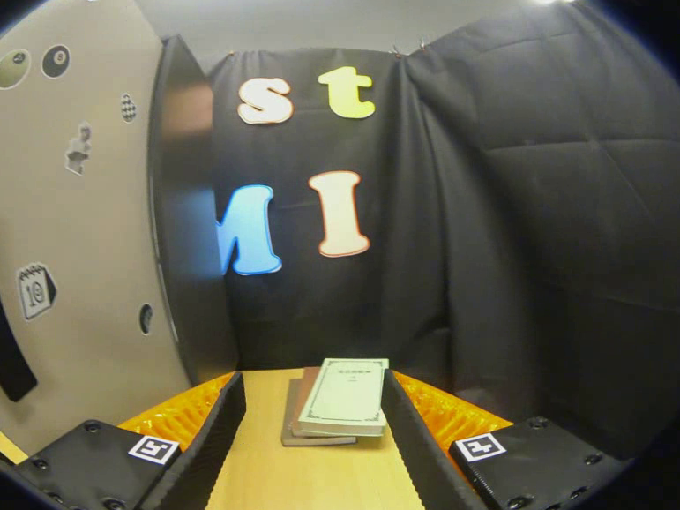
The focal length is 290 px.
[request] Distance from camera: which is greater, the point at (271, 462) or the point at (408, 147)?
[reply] the point at (408, 147)
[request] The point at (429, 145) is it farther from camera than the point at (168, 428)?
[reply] yep
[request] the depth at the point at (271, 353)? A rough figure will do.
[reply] 87 centimetres
